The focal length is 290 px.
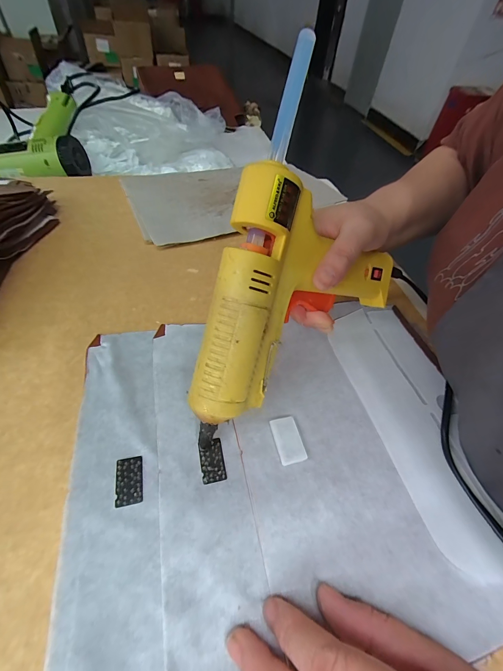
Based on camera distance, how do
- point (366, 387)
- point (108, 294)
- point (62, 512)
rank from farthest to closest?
point (108, 294) → point (366, 387) → point (62, 512)

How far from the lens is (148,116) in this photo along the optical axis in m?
0.565

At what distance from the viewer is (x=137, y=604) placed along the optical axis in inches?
6.10

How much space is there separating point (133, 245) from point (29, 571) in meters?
0.309

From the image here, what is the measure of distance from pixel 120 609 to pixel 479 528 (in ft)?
0.710

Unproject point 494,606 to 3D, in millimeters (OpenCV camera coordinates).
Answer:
(134, 150, 162)

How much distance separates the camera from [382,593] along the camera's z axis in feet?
0.534

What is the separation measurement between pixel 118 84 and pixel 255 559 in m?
0.837

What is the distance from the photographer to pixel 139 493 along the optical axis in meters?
0.185

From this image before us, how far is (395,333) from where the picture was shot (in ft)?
0.968

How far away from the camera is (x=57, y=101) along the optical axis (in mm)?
529

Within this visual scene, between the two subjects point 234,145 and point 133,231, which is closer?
point 133,231

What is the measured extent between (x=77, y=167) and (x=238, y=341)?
526 millimetres

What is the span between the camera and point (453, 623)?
157 millimetres

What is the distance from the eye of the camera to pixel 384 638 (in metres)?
0.136

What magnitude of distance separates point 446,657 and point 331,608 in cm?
5.1

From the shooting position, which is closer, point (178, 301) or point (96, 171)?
point (178, 301)

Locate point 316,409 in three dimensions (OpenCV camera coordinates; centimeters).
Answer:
(5.2, 5.8, 23.1)

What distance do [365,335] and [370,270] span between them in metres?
0.069

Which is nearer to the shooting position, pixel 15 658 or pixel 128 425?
pixel 15 658

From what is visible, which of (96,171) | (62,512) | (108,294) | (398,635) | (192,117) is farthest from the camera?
(192,117)

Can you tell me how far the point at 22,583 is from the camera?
157mm

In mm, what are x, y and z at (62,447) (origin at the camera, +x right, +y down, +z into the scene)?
(-131, 77, 202)
